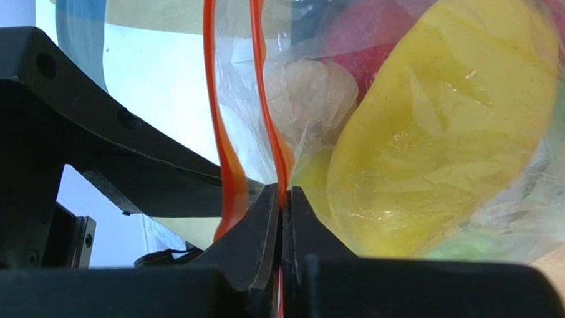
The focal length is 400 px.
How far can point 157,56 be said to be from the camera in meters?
0.290

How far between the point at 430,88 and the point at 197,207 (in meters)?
0.109

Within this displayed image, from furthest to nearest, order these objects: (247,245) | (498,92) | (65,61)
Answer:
1. (498,92)
2. (65,61)
3. (247,245)

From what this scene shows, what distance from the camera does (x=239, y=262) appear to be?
0.260 feet

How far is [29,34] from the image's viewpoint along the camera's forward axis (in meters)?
0.110

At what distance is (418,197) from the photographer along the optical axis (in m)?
0.162

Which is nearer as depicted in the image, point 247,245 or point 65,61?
point 247,245

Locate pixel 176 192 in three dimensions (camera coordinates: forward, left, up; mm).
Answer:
(163, 43, -13)

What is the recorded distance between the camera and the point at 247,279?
2.70 inches

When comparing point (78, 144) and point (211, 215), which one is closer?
point (78, 144)

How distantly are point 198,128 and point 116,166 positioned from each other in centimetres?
14.5

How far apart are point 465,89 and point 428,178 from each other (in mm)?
37

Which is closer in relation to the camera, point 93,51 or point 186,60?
point 186,60

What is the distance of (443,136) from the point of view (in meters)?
0.157

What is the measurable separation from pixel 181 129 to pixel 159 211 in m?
0.129

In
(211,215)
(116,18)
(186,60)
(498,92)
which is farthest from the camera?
(116,18)

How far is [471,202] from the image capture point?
0.162 m

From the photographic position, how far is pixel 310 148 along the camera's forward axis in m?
0.169

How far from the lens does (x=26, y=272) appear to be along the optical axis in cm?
3.5

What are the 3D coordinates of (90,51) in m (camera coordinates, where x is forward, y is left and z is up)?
(0.376, 0.182, 0.102)

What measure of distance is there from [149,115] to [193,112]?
56mm

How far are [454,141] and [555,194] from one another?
140 mm

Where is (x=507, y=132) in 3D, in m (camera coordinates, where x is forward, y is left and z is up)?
(0.155, -0.087, 0.010)
